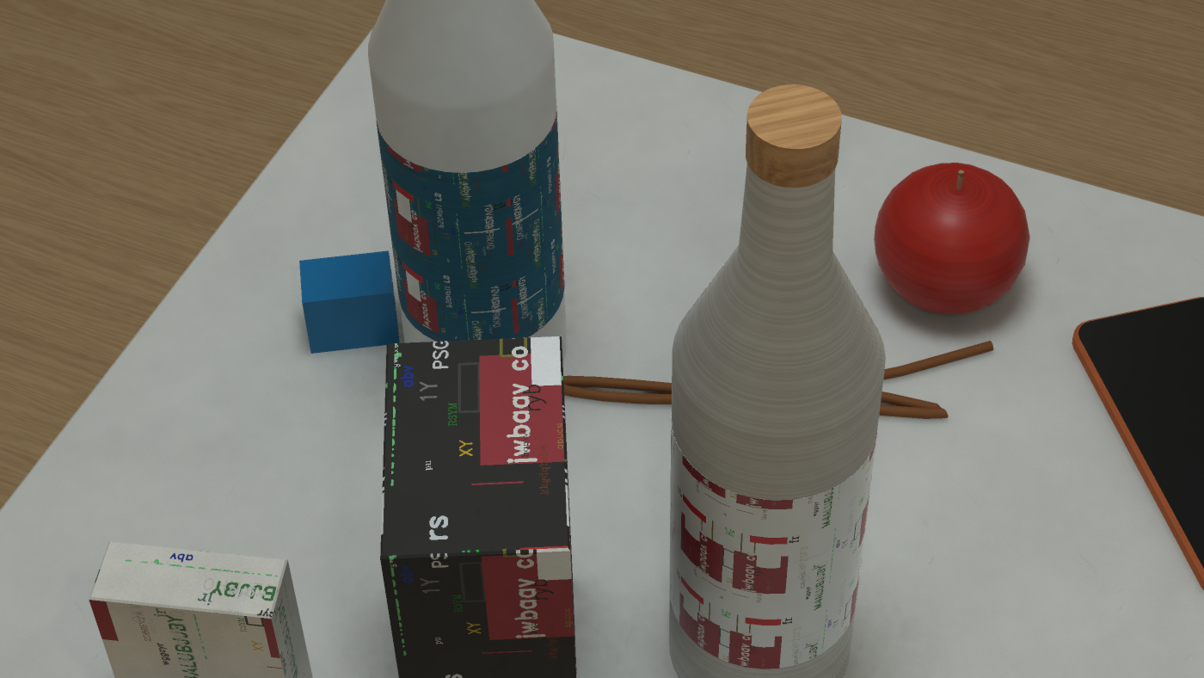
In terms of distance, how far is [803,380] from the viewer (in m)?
0.750

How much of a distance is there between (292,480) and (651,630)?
179 mm

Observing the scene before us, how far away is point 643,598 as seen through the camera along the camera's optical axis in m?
0.940

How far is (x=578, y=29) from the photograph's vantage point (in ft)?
7.045

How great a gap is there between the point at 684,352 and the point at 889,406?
0.822 feet

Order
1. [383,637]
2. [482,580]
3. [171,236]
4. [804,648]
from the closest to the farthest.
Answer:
1. [482,580]
2. [804,648]
3. [383,637]
4. [171,236]

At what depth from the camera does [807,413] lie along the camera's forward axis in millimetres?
756

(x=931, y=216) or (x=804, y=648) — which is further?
(x=931, y=216)

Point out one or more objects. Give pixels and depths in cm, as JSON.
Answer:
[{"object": "box", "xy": [477, 509], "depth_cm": 77.5}]

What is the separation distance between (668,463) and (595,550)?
58mm

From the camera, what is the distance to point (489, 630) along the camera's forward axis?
0.798m

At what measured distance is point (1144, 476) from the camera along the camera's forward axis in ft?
3.195

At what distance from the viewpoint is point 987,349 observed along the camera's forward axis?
1.025 m

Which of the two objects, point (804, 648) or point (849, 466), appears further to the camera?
point (804, 648)

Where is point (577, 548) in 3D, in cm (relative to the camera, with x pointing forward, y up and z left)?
(95.8, -9.1, 1.1)

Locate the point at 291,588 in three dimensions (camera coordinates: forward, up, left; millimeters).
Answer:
(852, -97, 121)

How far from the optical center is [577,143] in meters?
1.126

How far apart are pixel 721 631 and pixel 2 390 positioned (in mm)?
1142
